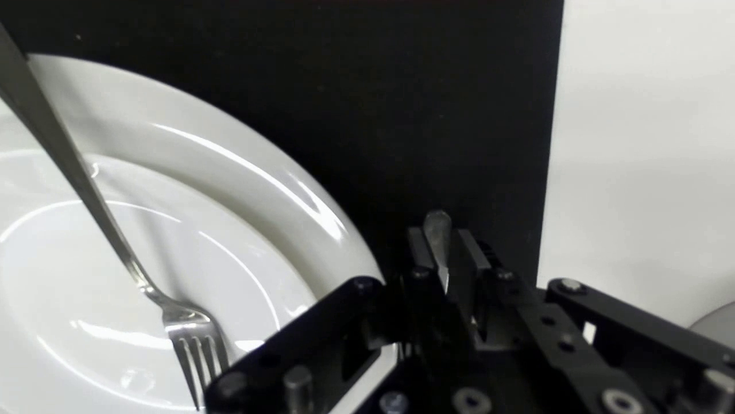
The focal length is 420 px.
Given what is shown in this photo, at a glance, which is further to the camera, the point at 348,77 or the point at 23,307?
the point at 23,307

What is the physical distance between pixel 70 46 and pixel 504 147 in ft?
0.54

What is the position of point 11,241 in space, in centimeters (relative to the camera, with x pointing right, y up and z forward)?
(-15.5, -1.4, 18.2)

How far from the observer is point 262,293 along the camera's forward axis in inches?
7.44

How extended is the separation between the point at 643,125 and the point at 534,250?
0.211 ft

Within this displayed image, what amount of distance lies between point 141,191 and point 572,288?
15.4cm

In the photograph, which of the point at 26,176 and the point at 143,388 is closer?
the point at 26,176

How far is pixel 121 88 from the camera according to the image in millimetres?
137

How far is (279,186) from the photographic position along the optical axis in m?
0.15

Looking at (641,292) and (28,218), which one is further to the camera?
(641,292)

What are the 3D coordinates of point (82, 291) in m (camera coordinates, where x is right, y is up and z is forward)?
(-0.134, -0.039, 0.197)

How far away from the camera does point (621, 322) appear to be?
0.11m

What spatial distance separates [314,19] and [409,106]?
0.04m

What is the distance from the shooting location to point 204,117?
0.457 ft

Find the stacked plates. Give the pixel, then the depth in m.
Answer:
(264, 184), 0.150 m

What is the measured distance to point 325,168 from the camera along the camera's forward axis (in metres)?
0.17

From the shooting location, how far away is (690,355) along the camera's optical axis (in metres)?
0.10

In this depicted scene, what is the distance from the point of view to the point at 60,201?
171 mm
